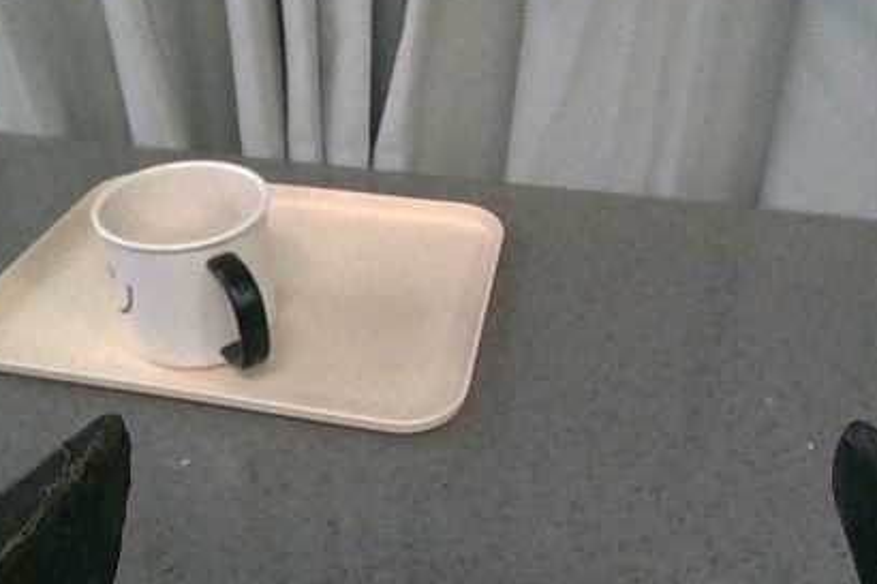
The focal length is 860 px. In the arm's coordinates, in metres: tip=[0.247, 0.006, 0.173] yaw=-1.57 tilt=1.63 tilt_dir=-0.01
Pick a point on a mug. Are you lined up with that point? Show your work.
Mug: at (182, 223)
Where the gripper would land, going straight down: below the picture
Offset right in the picture ≈ -0.146 m
Offset up in the picture ≈ 0.378 m
Picture right, in the arm's axes = (cos(yaw), sin(yaw)) = (cos(-1.57), sin(-1.57)) = (0.001, -1.000)
Picture up, in the arm's axes = (-sin(yaw), cos(yaw)) = (1.000, 0.001)
Move = offset right × picture right + offset up × picture up = -0.146 × (0.001, -1.000) + 0.378 × (1.000, 0.001) = (0.378, 0.146) m
Target = tip + move = (0.247, 0.006) + (0.378, 0.146) = (0.625, 0.152) m
Length of the move = √(0.378² + 0.146²) = 0.405 m
Lined up (within 0.02 m)? 0.405 ≥ 0.02, so no
